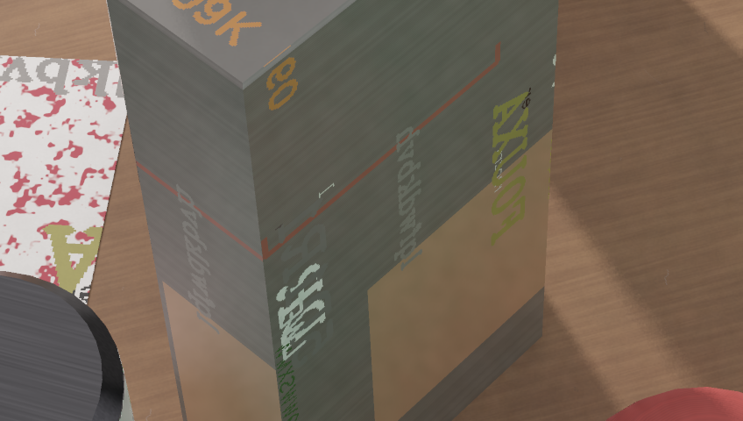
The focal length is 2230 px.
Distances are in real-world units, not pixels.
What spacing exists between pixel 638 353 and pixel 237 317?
0.152 metres

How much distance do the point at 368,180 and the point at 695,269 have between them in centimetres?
17.0

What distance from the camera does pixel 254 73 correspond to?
0.430m

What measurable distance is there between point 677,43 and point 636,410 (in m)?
0.180

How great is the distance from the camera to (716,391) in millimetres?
537

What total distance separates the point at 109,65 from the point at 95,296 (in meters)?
0.087

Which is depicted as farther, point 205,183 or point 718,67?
point 718,67

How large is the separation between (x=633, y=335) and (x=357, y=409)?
10.2 centimetres

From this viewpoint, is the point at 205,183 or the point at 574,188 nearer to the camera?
the point at 205,183

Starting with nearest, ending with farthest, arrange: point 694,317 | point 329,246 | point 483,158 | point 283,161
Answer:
point 283,161, point 329,246, point 483,158, point 694,317

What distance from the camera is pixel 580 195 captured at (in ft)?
2.122

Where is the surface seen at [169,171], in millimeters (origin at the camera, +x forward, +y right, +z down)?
(479, -43, -8)

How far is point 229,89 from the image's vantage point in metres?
0.433

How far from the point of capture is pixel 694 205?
0.643 meters

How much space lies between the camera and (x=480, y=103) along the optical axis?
509 millimetres

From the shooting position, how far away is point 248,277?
48.3 centimetres

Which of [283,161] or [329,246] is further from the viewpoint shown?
[329,246]

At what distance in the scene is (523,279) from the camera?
1.915 feet

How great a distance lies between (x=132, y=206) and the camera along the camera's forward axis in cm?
65.0

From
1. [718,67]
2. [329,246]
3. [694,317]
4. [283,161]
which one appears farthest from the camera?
[718,67]

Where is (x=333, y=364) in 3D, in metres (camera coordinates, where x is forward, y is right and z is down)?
(0.525, -0.009, 0.036)

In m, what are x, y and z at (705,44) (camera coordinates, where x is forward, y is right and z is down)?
(0.681, 0.102, -0.051)

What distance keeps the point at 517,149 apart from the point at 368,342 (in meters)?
0.059
